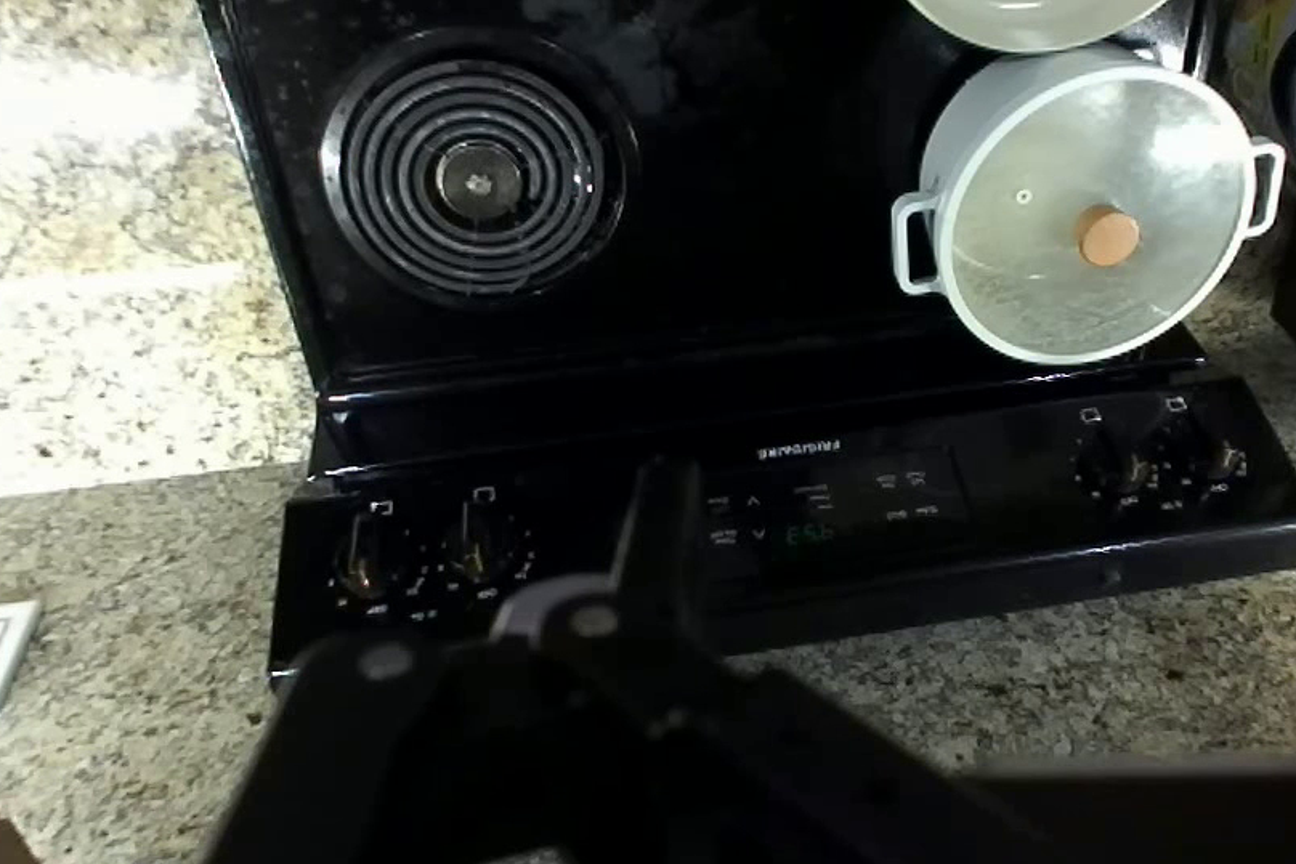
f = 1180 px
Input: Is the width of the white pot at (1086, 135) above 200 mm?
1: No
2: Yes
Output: 2
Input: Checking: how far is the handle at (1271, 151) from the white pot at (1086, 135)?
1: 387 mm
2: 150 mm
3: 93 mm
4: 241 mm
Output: 2
